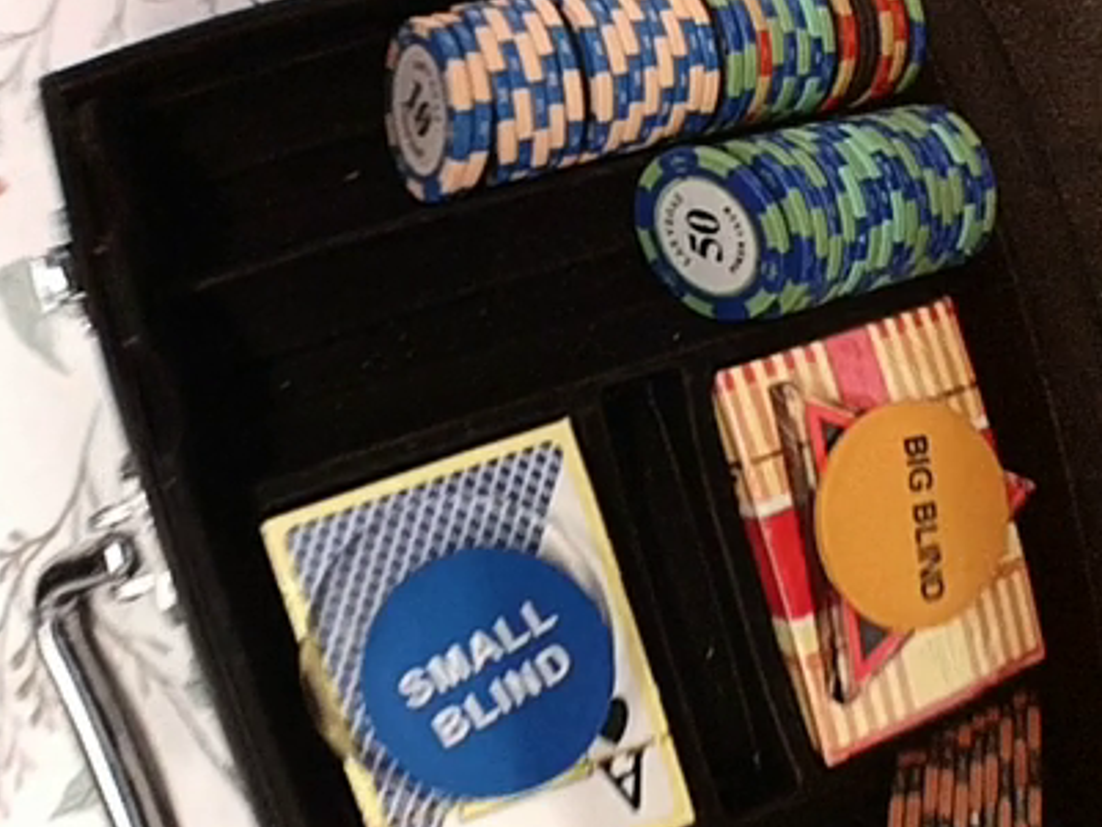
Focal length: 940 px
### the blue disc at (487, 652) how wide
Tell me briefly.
About 4.7 cm.

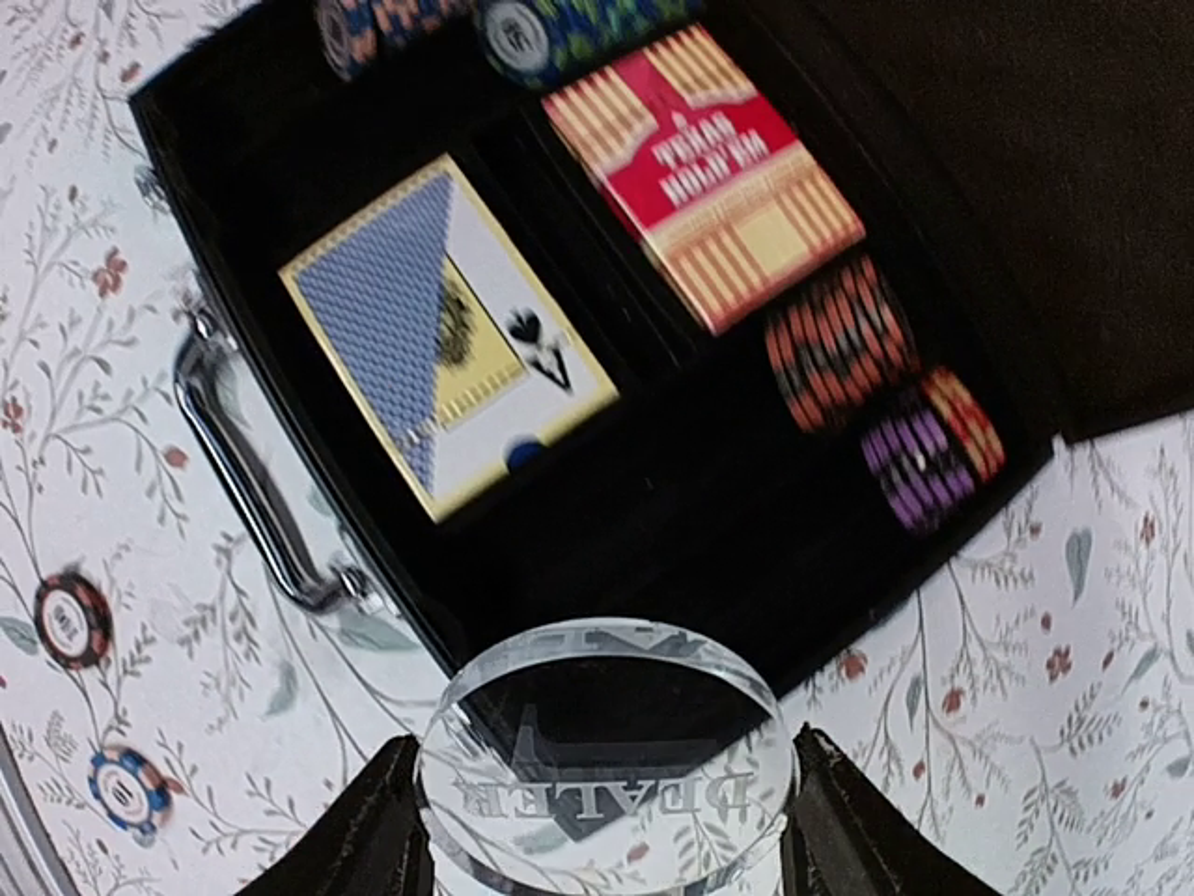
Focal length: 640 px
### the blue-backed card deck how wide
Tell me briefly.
About 6.4 cm.

